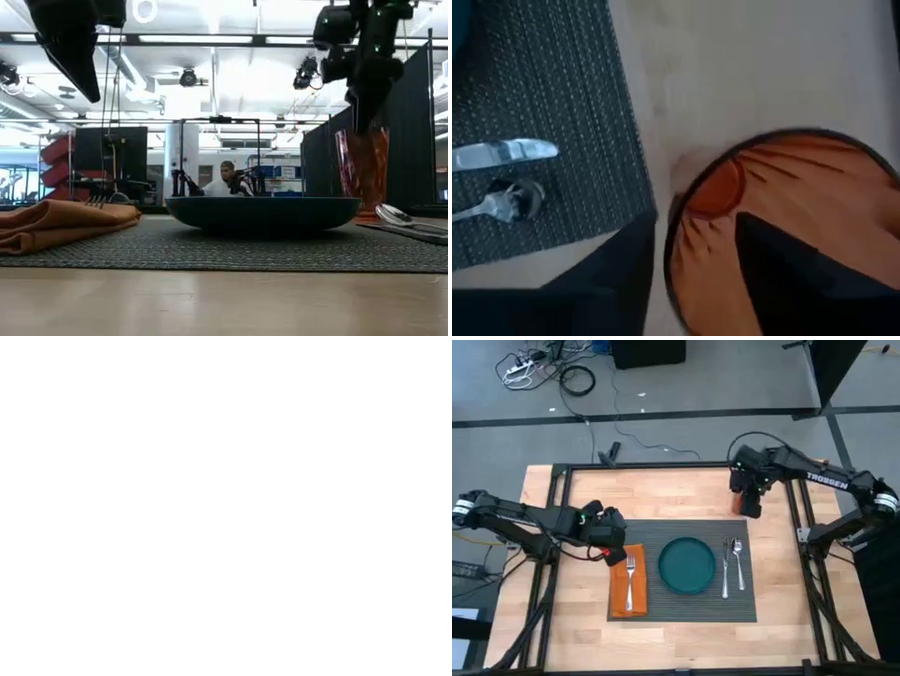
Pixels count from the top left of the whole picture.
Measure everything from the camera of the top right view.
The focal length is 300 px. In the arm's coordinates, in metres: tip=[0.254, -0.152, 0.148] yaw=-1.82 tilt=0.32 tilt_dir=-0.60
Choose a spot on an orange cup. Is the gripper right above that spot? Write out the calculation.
Orange cup: at (805, 215)
Where the gripper would land: (659, 181)
Gap right in the picture ≈ 0.129 m
Gap up in the picture ≈ -0.032 m
Picture right, in the arm's axes = (cos(yaw), sin(yaw)) = (cos(-1.82), sin(-1.82)) = (-0.247, -0.969)
Picture up, in the arm's axes = (-sin(yaw), cos(yaw)) = (0.969, -0.247)
Move = gap right * picture right + gap up * picture up = 0.129 * (-0.247, -0.969) + (-0.032) * (0.969, -0.247) = (-0.063, -0.117) m
New position = tip + move = (0.254, -0.152) + (-0.063, -0.117) = (0.191, -0.269) m
Length of the move = sqrt((-0.063)^2 + (-0.117)^2) = 0.133 m
Lined up (within 0.02 m)? 0.133 >= 0.02, so no
